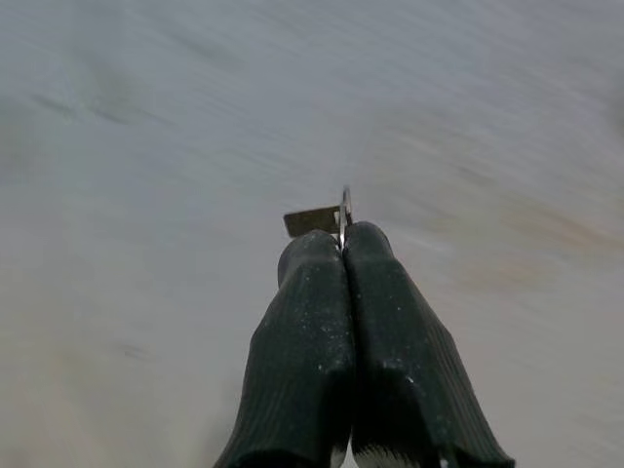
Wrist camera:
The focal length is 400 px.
<question>Do you think the spot at pixel <605, 245> or the spot at pixel <270, 157> is closer to the camera?</question>
<answer>The spot at pixel <605, 245>.</answer>
<question>Do you think the small metal key at <318, 220> or the spot at pixel <472, 125> is closer to the camera?</question>
<answer>The spot at pixel <472, 125>.</answer>
<question>How far does the small metal key at <318, 220> sit from the spot at pixel <608, 206>, in inches?</question>
<answer>About 4.2 inches.</answer>
<question>How far is the spot at pixel <417, 226> from where the picture was taken, in inches?</question>
<answer>About 6.5 inches.</answer>
<question>From this vantage point, how far off is the spot at pixel <447, 226>, in inches?</question>
<answer>About 6.3 inches.</answer>
<question>I want to know how far the spot at pixel <605, 245> is from the spot at pixel <600, 186>. (in inches)</question>
<answer>About 0.9 inches.</answer>
<question>Where along the depth axis is the spot at pixel <608, 206>, counting from the camera, in inches?</question>
<answer>About 5.5 inches.</answer>
